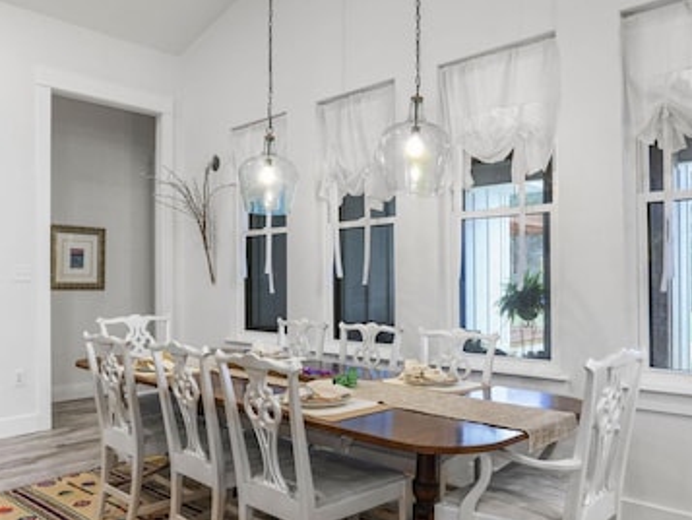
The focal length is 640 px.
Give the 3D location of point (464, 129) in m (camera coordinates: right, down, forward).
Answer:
(0.71, -0.77, 3.77)

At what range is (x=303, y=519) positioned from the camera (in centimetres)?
215

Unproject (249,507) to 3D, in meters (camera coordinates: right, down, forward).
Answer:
(-0.36, 0.94, 2.42)

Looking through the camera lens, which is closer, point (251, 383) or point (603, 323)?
point (251, 383)

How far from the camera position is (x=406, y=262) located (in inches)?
161

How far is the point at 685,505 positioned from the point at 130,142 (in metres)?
6.09

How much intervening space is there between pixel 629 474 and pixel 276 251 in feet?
10.5

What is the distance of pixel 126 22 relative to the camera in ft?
18.5

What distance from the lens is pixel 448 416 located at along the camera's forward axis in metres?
2.32

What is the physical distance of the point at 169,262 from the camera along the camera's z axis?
20.0ft

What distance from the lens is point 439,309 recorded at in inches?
154

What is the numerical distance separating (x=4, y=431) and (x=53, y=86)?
8.91ft

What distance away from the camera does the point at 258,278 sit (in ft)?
17.9

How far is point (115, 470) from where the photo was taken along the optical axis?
164 inches

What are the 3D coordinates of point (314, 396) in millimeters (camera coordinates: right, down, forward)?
(-114, 529, 2459)

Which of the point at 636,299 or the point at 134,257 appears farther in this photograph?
the point at 134,257

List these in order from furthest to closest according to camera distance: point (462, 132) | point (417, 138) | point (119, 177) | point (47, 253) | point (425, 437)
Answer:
point (119, 177) → point (47, 253) → point (462, 132) → point (417, 138) → point (425, 437)

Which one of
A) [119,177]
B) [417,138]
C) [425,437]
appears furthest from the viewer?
[119,177]

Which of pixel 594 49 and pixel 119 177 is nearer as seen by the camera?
pixel 594 49

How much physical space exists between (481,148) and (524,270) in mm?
750

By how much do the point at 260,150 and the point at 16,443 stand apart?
2868 mm

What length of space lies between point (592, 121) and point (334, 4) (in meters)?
2.30

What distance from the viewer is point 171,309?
6.04 m
